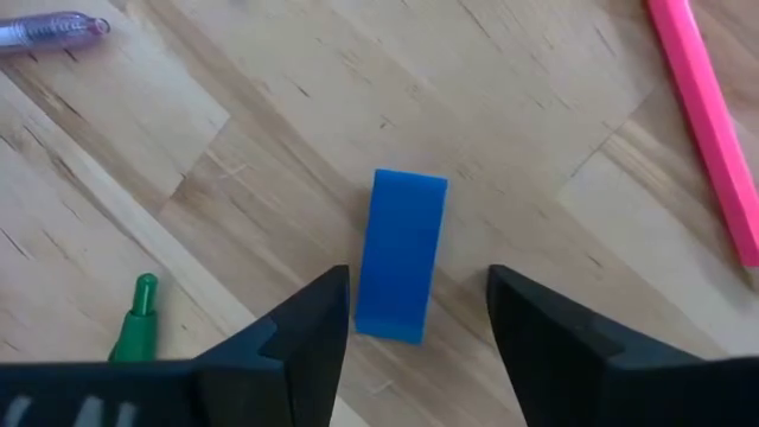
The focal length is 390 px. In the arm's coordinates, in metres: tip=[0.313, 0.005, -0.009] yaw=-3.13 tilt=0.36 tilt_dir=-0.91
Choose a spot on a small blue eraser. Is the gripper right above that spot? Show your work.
Small blue eraser: pixel (407, 205)
Where the gripper would land: (424, 279)
Gap right in the image: about -0.004 m
Gap up in the image: about 0.021 m
Image right, in the arm's axes = (cos(yaw), sin(yaw)) = (cos(-3.13), sin(-3.13)) = (-1.000, -0.012)
Image up, in the arm's axes = (-sin(yaw), cos(yaw)) = (0.012, -1.000)
Move = gap right * image right + gap up * image up = -0.004 * (-1.000, -0.012) + 0.021 * (0.012, -1.000) = (0.004, -0.021) m
New position = tip + move = (0.313, 0.005) + (0.004, -0.021) = (0.317, -0.016) m
Distance to move = sqrt(0.004^2 + (-0.021)^2) = 0.021 m
Lined up (within 0.02 m)? 0.021 >= 0.02, so no
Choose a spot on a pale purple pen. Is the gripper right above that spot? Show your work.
Pale purple pen: pixel (62, 30)
Where the gripper would land: (424, 279)
Gap right in the image: about -0.114 m
Gap up in the image: about 0.074 m
Image right, in the arm's axes = (cos(yaw), sin(yaw)) = (cos(-3.13), sin(-3.13)) = (-1.000, -0.012)
Image up, in the arm's axes = (-sin(yaw), cos(yaw)) = (0.012, -1.000)
Move = gap right * image right + gap up * image up = -0.114 * (-1.000, -0.012) + 0.074 * (0.012, -1.000) = (0.115, -0.073) m
New position = tip + move = (0.313, 0.005) + (0.115, -0.073) = (0.428, -0.068) m
Distance to move = sqrt(0.115^2 + (-0.073)^2) = 0.136 m
Lined up (within 0.02 m)? 0.136 >= 0.02, so no
